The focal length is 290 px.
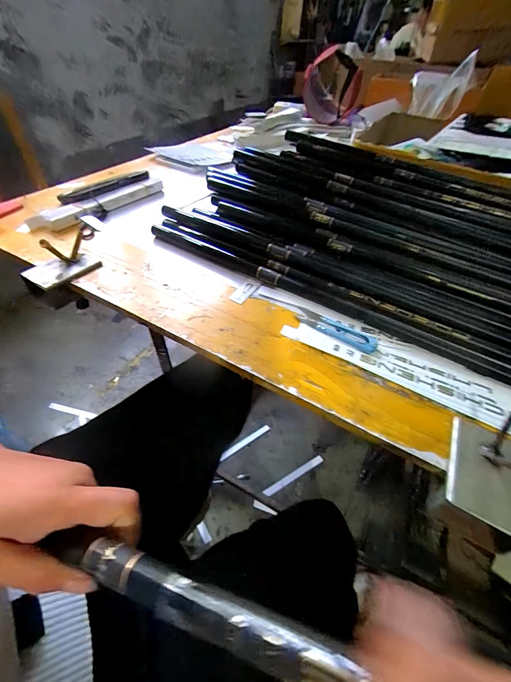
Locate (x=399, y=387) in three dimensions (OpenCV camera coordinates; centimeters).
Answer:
(14.7, 4.8, 29.6)

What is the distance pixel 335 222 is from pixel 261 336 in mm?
224

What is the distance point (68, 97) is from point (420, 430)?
75.08 inches

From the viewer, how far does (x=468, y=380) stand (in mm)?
301

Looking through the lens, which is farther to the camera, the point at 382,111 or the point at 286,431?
the point at 286,431

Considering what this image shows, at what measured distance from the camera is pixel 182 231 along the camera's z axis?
0.45 m

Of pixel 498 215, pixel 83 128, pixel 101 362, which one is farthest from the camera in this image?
pixel 83 128

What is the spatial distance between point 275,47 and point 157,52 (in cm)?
81.0

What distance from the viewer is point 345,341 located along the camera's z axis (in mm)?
329

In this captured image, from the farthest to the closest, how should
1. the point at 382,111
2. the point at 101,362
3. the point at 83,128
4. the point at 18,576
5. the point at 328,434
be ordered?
the point at 83,128 > the point at 101,362 > the point at 328,434 > the point at 382,111 > the point at 18,576

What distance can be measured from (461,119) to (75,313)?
147.5cm

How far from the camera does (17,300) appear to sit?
4.205 ft

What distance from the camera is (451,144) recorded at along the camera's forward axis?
24.95 inches

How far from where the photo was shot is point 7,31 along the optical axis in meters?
1.09

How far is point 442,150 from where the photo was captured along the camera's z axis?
638 millimetres

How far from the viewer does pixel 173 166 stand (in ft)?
2.21

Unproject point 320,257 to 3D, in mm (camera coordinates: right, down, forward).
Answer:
(93, -119, 411)

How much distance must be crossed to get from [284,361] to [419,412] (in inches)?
5.46

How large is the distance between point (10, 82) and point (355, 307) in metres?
1.66

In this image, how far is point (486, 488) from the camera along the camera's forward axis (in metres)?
0.24

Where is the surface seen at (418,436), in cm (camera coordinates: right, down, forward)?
(14.8, 8.6, 26.2)

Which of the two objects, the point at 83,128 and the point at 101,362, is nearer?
the point at 101,362
